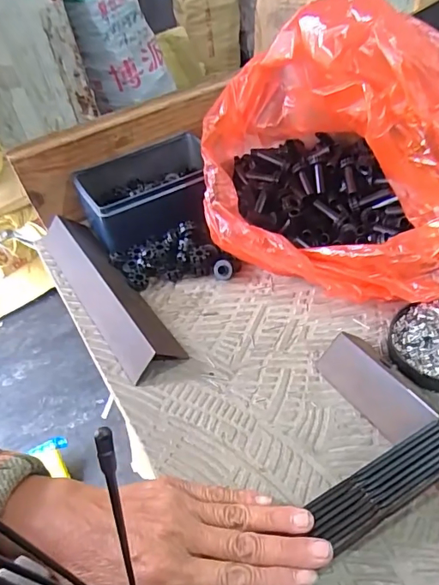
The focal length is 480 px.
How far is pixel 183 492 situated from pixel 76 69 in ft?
7.23

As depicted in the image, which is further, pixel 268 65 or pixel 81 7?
pixel 81 7

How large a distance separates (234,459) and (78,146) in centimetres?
37.1

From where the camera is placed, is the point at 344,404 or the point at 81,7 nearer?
the point at 344,404

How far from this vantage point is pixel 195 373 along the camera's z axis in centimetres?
38.3

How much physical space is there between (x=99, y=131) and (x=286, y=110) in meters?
0.20

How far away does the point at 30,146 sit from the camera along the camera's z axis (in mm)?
501

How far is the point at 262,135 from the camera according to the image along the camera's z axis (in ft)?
1.63

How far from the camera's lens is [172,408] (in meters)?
0.36

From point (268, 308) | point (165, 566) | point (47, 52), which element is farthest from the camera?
point (47, 52)

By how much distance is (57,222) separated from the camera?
522 millimetres

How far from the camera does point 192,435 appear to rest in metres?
0.34

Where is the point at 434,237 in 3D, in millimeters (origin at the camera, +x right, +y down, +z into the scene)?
(166, -42, 373)

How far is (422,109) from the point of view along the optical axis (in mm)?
340

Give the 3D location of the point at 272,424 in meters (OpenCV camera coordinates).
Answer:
(0.038, 0.096, 0.340)

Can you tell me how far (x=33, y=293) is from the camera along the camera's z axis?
1.75 m

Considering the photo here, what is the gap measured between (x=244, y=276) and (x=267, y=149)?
0.494 feet

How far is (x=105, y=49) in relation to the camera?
2.27m

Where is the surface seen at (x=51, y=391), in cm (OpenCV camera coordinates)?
(-51.4, 30.8, 145.9)

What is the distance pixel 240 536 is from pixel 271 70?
0.39m

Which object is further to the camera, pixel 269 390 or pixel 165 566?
pixel 269 390

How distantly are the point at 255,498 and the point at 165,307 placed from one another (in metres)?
0.20

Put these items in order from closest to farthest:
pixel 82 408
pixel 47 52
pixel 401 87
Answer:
1. pixel 401 87
2. pixel 82 408
3. pixel 47 52
